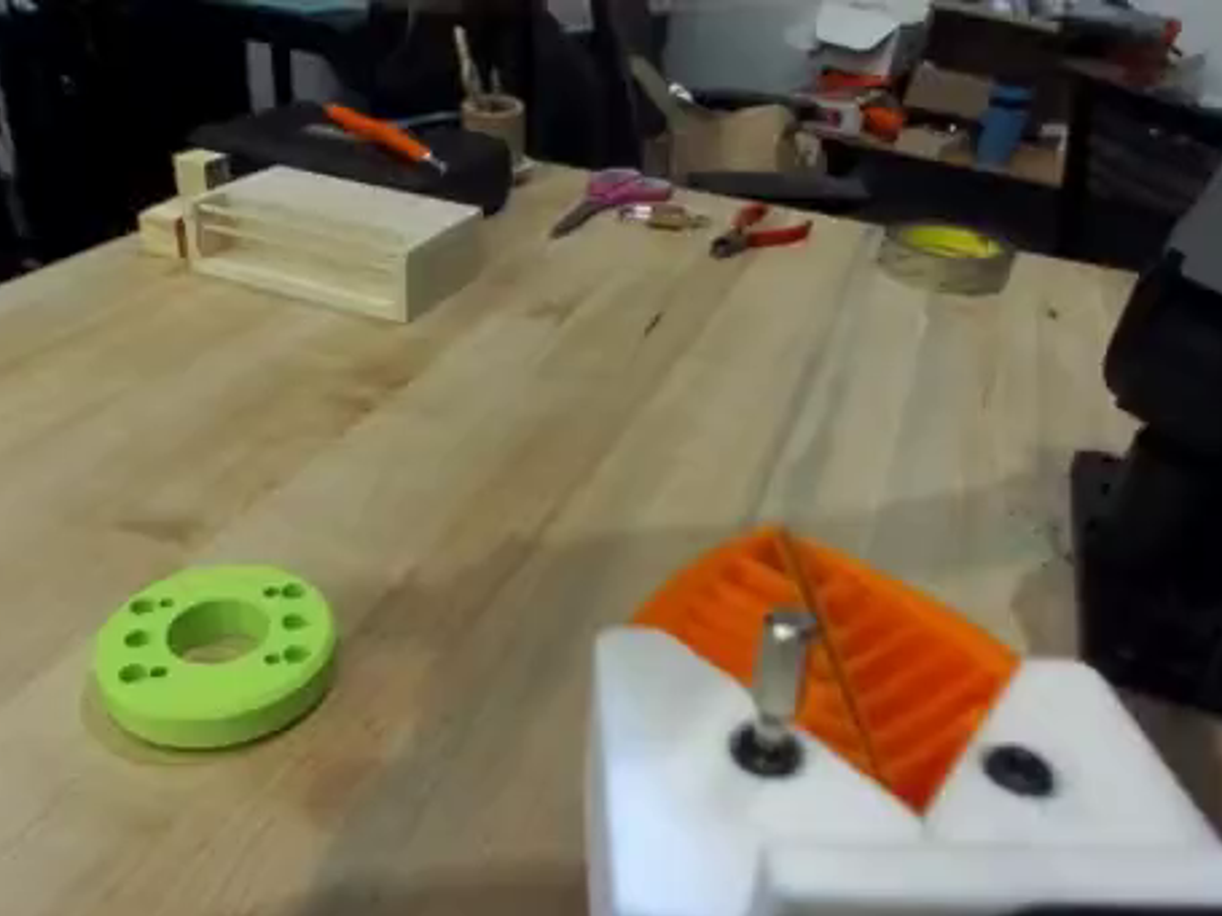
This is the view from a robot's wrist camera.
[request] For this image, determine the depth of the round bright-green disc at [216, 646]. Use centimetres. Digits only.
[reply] 39.2
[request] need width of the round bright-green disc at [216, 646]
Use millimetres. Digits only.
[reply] 86
